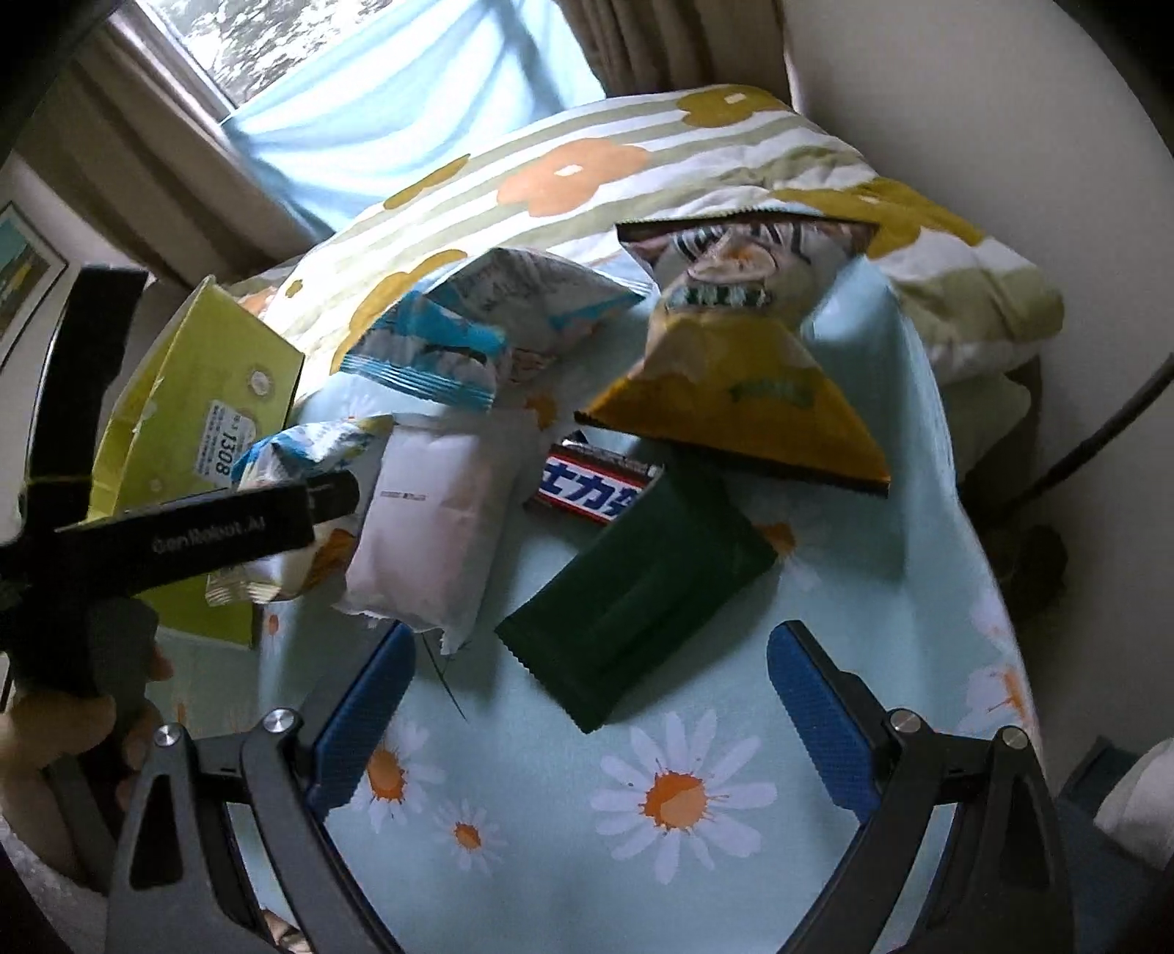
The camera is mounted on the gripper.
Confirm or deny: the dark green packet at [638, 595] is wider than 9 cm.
no

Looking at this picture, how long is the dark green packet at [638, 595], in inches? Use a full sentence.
The overall length of the dark green packet at [638, 595] works out to 3.8 in.

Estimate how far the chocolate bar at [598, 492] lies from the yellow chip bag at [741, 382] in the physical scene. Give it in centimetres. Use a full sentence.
The segment joining the yellow chip bag at [741, 382] and the chocolate bar at [598, 492] has a length of 6.7 cm.

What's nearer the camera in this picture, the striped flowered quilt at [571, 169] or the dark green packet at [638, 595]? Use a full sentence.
Of the two, the striped flowered quilt at [571, 169] and the dark green packet at [638, 595], the one nearest the camera is the dark green packet.

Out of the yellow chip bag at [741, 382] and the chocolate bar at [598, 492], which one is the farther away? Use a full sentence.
Of the yellow chip bag at [741, 382] and the chocolate bar at [598, 492], the one farther from the camera is the chocolate bar.

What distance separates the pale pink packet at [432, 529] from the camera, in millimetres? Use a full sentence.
The camera sees the pale pink packet at [432, 529] at a depth of 172 mm.

